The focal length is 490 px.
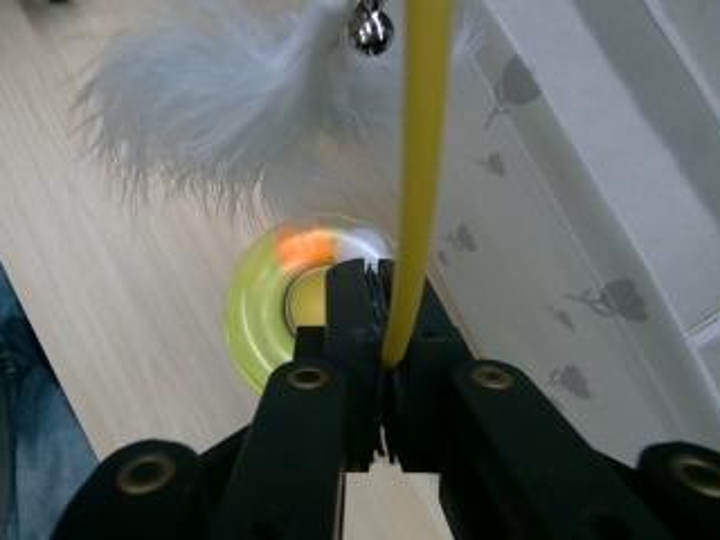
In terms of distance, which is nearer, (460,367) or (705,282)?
(460,367)

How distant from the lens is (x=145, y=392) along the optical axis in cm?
34.2

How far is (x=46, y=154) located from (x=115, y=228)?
0.078 meters

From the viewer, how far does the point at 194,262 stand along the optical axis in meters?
0.356

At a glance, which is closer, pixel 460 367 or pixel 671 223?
pixel 460 367

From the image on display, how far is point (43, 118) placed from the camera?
35.2cm

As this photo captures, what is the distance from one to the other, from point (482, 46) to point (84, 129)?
30.1cm

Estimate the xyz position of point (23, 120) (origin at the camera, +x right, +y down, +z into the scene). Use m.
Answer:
(-0.254, -0.113, 0.350)

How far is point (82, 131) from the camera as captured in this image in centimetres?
35.5

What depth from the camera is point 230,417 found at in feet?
1.142

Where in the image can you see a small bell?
(370, 28)

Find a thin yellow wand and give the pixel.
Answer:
[421, 169]

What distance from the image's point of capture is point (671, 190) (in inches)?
16.13

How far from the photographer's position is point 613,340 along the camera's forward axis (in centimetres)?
21.5

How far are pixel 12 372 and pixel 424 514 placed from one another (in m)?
0.334

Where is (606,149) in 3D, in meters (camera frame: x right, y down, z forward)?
(0.197, -0.097, 0.406)

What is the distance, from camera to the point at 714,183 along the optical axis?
415 mm

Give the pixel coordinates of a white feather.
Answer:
[223, 102]

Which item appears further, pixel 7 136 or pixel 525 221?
pixel 7 136

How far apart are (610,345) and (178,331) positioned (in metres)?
0.274
